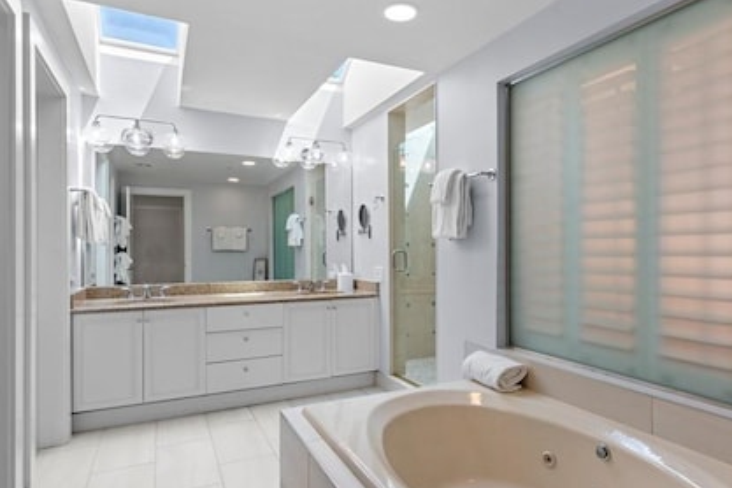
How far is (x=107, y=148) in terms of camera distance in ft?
11.2

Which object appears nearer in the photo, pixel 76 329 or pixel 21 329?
pixel 21 329

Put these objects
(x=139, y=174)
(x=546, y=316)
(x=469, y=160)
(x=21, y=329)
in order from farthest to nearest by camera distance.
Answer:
1. (x=139, y=174)
2. (x=469, y=160)
3. (x=546, y=316)
4. (x=21, y=329)

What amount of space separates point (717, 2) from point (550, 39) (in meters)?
0.70

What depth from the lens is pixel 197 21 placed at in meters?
2.34

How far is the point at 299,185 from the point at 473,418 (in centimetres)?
265

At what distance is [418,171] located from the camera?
365 centimetres

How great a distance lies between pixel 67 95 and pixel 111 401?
1822 mm

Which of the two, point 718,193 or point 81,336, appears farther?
point 81,336

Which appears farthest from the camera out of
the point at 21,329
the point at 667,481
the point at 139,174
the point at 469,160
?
the point at 139,174

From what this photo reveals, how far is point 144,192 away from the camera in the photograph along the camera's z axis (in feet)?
11.9

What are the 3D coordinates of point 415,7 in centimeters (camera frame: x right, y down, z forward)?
(24, -109, 218)

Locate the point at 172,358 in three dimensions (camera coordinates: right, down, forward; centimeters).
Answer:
(-126, 76, 320)

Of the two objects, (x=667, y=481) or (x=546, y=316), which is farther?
(x=546, y=316)

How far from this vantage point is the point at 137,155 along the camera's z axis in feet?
11.6

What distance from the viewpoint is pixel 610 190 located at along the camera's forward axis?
1.90m

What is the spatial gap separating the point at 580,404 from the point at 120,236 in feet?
10.4

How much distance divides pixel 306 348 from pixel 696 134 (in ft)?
9.32

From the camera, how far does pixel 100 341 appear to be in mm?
3021

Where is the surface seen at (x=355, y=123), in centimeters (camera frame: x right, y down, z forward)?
(-7, -104, 412)

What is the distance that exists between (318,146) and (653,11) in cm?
281

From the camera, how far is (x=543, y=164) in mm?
2260

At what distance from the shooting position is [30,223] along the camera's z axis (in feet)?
6.34
